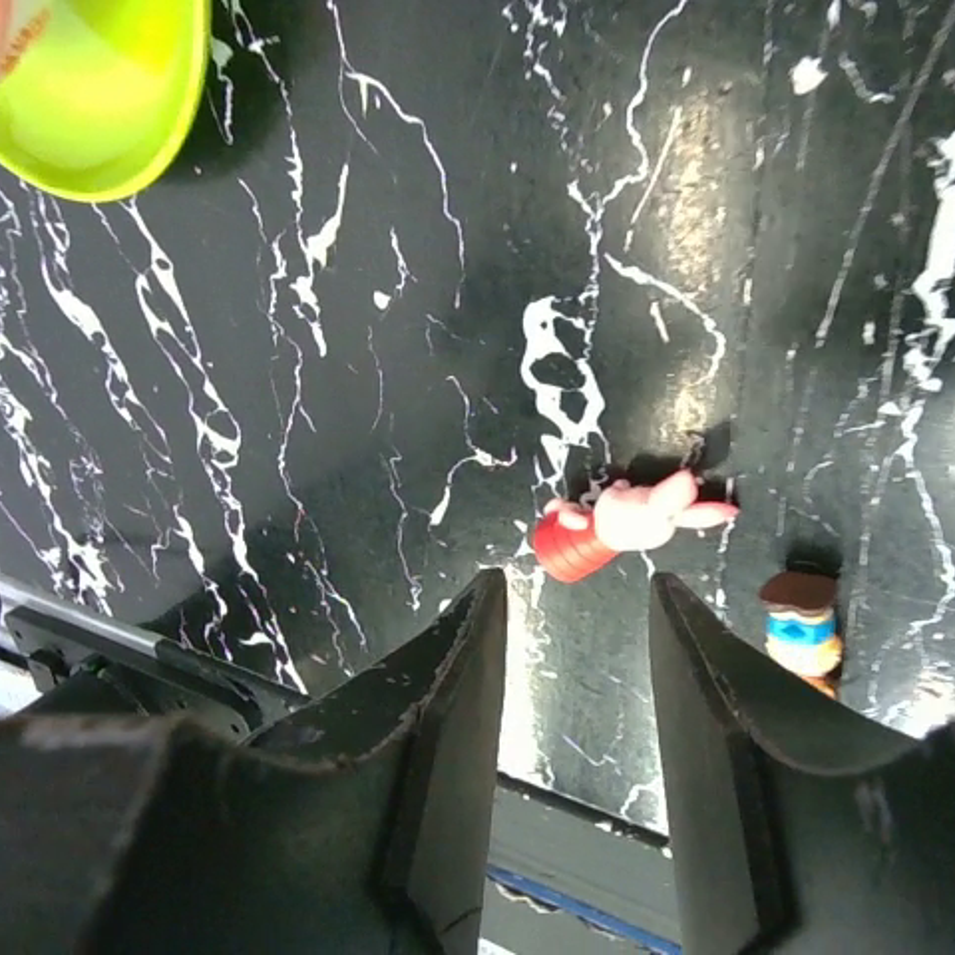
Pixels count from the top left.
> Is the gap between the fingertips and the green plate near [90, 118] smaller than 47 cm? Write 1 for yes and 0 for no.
1
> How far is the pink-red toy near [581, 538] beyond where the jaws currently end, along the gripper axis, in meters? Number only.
0.050
